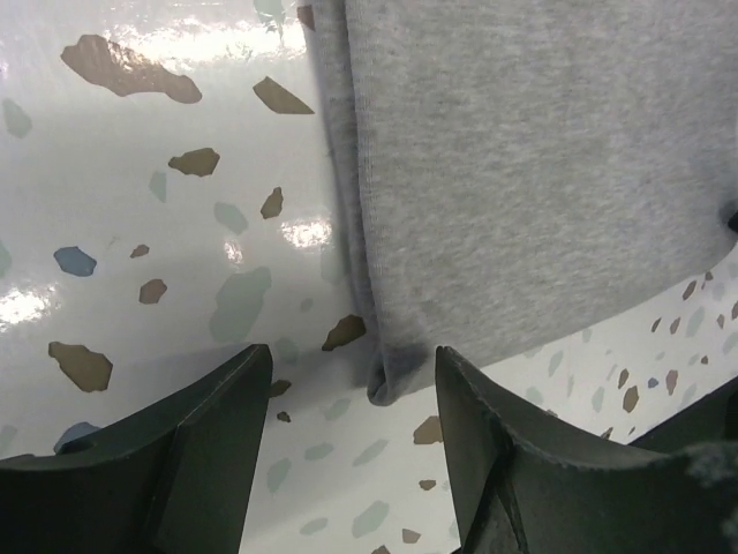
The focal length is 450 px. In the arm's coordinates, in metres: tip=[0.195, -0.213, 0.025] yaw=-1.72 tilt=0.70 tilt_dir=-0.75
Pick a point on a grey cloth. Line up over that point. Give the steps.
Grey cloth: pixel (534, 150)
Where the gripper would land: (332, 336)
Offset right in the picture ~ 0.078 m
Offset up in the picture ~ 0.065 m
Picture right, in the arm's axes = (cos(yaw), sin(yaw)) = (cos(-1.72), sin(-1.72)) = (-0.149, -0.989)
Picture up, in the arm's axes = (-sin(yaw), cos(yaw)) = (0.989, -0.149)
Move = offset right * picture right + offset up * picture up = 0.078 * (-0.149, -0.989) + 0.065 * (0.989, -0.149) = (0.053, -0.087) m
New position = tip + move = (0.195, -0.213) + (0.053, -0.087) = (0.248, -0.300) m
Distance to move = sqrt(0.053**2 + (-0.087)**2) = 0.102 m
Lined up to begin with (within 0.02 m)? 0.102 >= 0.02, so no
